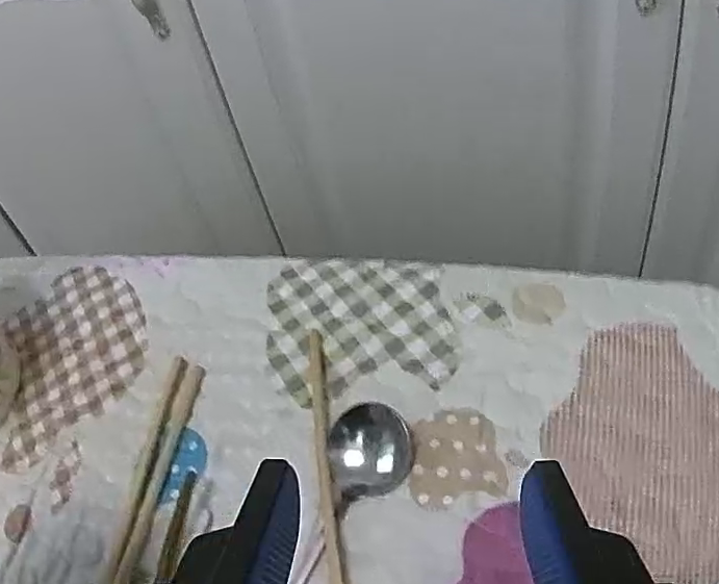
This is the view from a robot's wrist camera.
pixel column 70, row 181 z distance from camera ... 79.8 cm
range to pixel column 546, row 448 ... 27.0 cm
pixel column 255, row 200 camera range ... 75.8 cm
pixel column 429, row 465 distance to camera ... 27.7 cm
